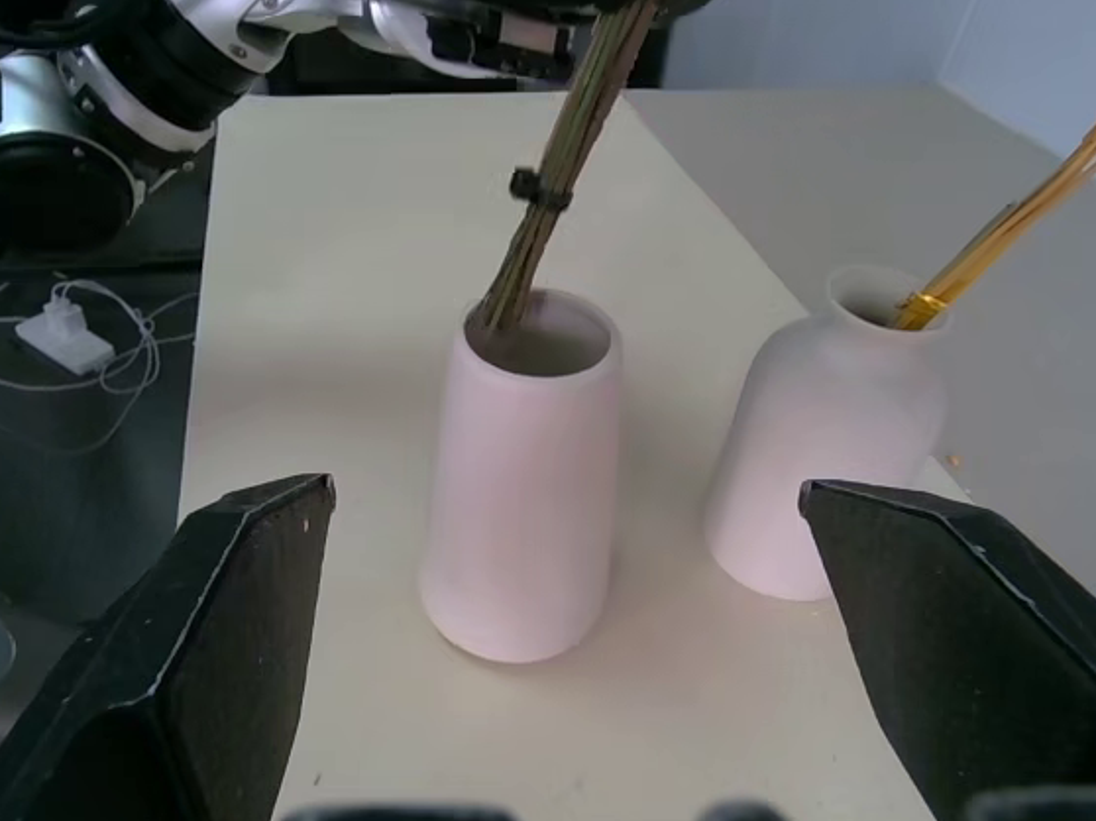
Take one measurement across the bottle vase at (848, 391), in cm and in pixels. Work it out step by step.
Real span ≈ 14.2 cm
Endpoints: (767, 594), (897, 271)
Apparent span = sqrt((897 - 767)^2 + (594 - 271)^2) = 348 px
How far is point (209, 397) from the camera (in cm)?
40.8
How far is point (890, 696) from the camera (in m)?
0.084
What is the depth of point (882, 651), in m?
0.085
